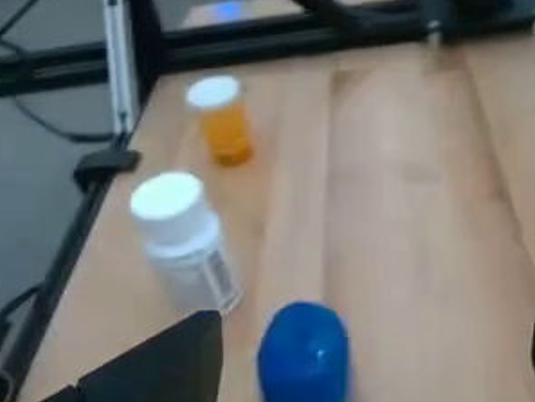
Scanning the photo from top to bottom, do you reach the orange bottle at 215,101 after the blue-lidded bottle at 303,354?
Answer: no
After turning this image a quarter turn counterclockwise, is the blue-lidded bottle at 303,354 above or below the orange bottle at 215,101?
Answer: above
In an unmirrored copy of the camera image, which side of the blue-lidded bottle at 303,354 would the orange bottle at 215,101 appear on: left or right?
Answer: left
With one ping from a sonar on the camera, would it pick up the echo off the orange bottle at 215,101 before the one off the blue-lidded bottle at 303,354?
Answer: no
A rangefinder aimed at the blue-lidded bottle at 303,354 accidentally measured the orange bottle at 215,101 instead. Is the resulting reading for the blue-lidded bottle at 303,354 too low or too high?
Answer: too high
